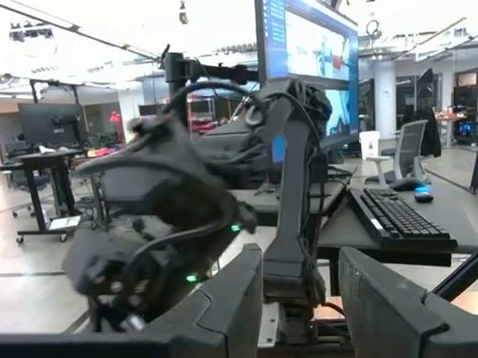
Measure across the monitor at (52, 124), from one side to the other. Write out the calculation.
Physical size ≈ 45.3 cm
Edge pixels: (52, 104), (52, 146)
Size in the image = 146 − 104 = 42 px
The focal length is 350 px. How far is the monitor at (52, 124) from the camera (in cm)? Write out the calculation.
Distance from the camera = focal length × physical size / size in the image = 350 × 45.3 / 42 = 377.5 cm
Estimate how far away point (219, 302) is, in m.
0.070
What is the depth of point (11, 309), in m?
2.492
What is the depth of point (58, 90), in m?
4.917
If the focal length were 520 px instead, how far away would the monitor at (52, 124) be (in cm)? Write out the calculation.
Distance from the camera = focal length × physical size / size in the image = 520 × 45.3 / 42 = 560.9 cm
